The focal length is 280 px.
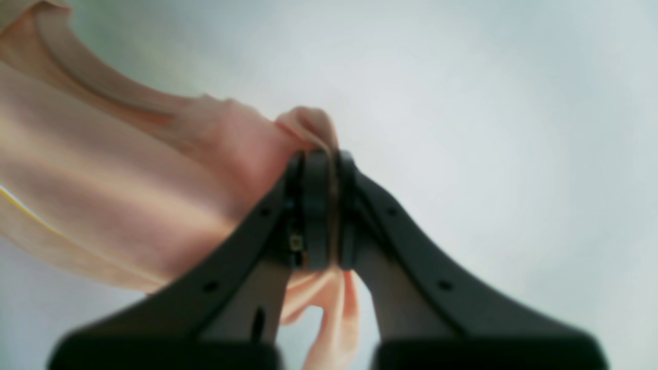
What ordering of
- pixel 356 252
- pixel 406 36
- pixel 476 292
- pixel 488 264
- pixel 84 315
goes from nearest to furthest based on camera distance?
pixel 476 292 → pixel 356 252 → pixel 84 315 → pixel 406 36 → pixel 488 264

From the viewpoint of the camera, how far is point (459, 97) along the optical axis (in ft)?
1.627

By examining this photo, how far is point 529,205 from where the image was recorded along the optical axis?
558 mm

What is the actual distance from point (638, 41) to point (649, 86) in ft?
0.232

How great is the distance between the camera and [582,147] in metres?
0.482

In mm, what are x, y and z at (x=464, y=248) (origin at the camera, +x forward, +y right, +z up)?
(655, 314, -147)

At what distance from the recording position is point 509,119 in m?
0.492

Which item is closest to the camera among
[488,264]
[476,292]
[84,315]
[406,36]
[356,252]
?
[476,292]

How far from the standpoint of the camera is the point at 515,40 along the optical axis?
43.5 centimetres

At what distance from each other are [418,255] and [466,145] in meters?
0.532

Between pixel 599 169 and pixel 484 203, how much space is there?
191 mm

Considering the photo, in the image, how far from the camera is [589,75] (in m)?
0.429

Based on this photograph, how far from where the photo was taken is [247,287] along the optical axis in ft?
0.205

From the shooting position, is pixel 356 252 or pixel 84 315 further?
pixel 84 315

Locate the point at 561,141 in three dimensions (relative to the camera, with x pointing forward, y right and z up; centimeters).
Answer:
(48.6, 40.3, 7.7)

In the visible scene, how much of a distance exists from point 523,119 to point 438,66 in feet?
0.573

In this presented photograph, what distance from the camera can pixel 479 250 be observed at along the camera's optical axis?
0.644m

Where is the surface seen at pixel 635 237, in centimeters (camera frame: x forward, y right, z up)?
(53.0, 58.7, -10.0)

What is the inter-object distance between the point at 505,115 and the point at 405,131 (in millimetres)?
171

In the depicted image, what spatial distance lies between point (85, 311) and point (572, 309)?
3.046 feet

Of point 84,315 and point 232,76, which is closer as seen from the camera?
point 84,315

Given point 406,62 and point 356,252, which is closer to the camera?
point 356,252

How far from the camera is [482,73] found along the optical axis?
470 mm
